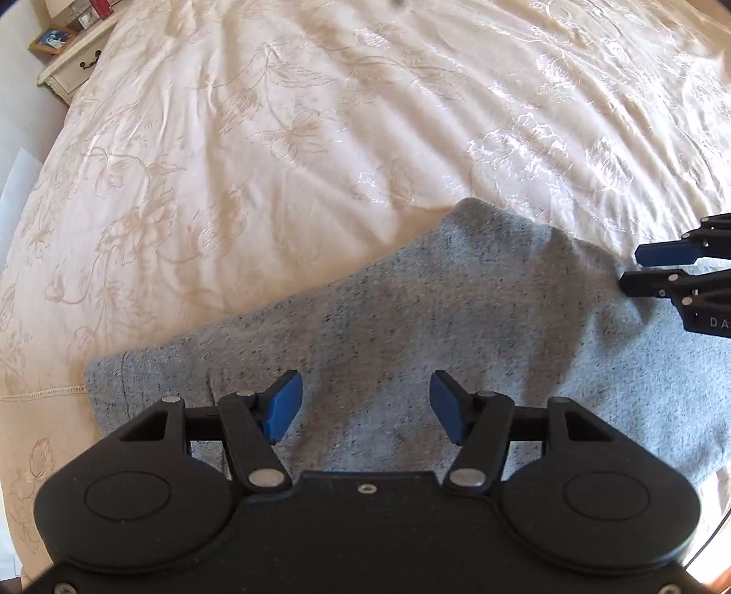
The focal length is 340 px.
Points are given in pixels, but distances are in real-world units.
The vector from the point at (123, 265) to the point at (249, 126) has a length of 6 inches.
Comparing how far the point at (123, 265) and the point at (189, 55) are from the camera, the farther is the point at (189, 55).
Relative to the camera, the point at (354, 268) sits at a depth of 8 inches.
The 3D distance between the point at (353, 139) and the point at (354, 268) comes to 4 inches.
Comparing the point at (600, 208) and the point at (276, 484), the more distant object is the point at (600, 208).
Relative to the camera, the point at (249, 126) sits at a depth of 10 inches.
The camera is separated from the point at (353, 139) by 10 inches.
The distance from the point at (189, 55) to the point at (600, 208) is 19 inches.
